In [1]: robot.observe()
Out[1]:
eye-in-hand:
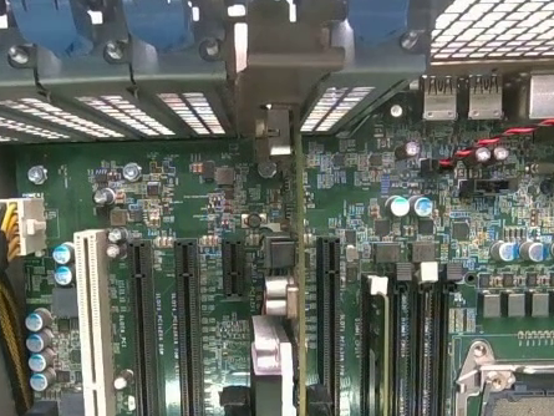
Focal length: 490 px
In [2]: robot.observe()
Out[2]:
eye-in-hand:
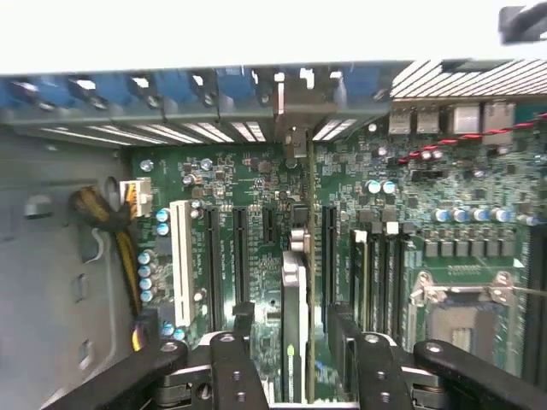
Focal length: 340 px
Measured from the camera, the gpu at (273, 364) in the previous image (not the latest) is 13.3 centimetres away.
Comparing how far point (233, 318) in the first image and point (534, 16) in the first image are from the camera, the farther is point (233, 318) in the first image.
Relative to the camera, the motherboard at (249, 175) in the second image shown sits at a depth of 23.5 centimetres.
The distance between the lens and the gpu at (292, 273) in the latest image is 17.1 centimetres.
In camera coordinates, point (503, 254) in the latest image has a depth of 23.0 centimetres.
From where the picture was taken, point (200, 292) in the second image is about 23.7 centimetres away.
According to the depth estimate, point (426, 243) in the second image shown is 23.1 centimetres from the camera.
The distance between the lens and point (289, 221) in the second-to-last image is 21.6 centimetres.
